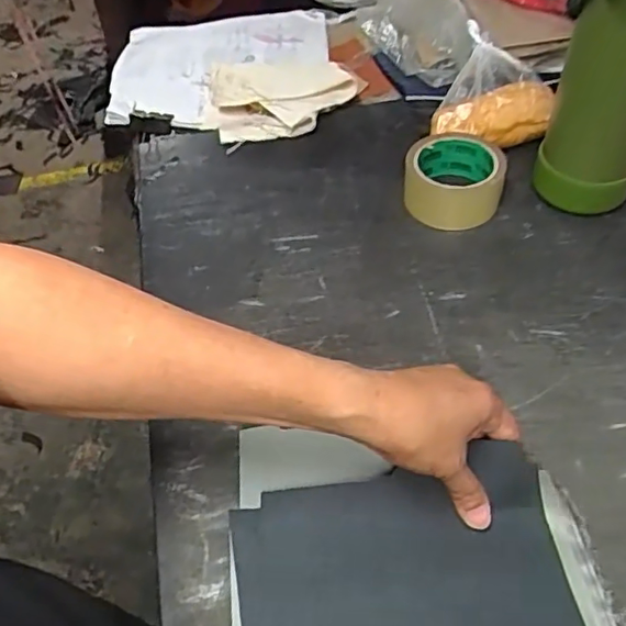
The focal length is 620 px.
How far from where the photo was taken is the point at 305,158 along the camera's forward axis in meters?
0.71

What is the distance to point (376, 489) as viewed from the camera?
0.44m

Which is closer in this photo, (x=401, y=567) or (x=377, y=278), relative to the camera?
(x=401, y=567)

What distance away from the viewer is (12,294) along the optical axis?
0.30m

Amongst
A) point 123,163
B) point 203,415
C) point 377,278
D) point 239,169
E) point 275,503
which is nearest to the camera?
point 203,415

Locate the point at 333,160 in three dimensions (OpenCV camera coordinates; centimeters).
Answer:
(2.3, -17.4, 70.5)

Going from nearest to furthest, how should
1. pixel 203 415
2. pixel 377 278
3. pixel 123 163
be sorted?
pixel 203 415
pixel 377 278
pixel 123 163

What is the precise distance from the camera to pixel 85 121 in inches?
91.95

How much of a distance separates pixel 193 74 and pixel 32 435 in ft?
3.48

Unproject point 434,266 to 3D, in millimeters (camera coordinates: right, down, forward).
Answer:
(116, -45, 587)

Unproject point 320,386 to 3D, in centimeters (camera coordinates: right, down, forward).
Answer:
(0.4, 4.2, 35.5)

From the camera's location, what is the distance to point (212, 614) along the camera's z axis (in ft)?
1.32

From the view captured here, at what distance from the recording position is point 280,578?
41.4 centimetres

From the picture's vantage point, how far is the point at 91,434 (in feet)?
4.86

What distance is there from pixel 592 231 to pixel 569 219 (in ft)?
0.08

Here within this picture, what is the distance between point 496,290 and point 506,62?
0.874 ft

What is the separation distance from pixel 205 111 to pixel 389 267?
353 mm

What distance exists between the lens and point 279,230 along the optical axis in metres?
0.63

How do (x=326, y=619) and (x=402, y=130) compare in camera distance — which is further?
(x=402, y=130)

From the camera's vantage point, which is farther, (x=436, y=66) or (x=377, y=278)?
(x=436, y=66)

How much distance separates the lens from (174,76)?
0.82 meters

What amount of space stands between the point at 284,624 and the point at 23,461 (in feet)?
4.07

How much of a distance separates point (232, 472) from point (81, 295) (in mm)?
200
